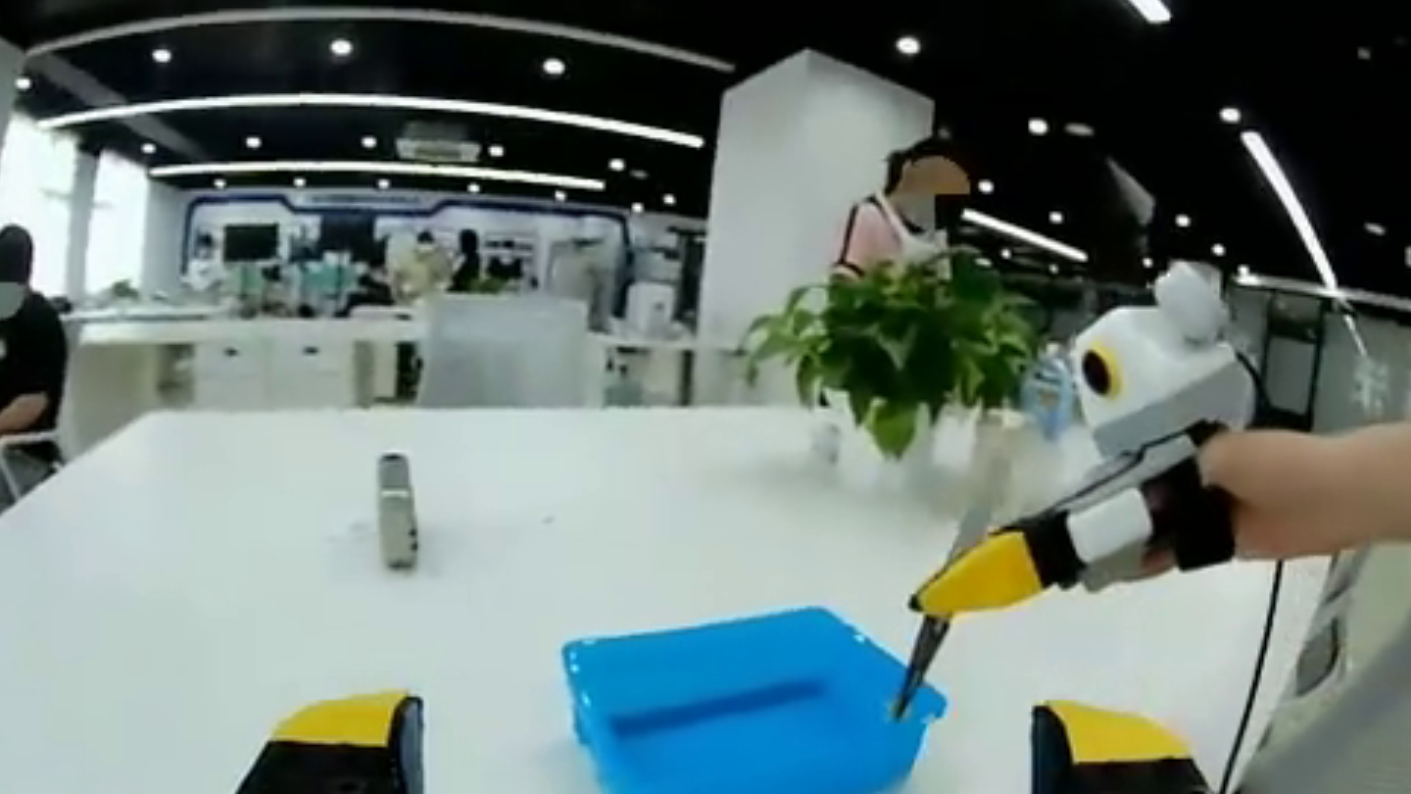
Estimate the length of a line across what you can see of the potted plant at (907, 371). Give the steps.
Actual size ~ 21.2 cm
Opposite edges: (862, 276), (934, 428)
Size in the image = sqrt((934 - 862)**2 + (428 - 276)**2) = 168 px
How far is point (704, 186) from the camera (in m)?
4.979
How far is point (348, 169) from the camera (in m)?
4.337
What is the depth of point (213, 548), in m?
0.396
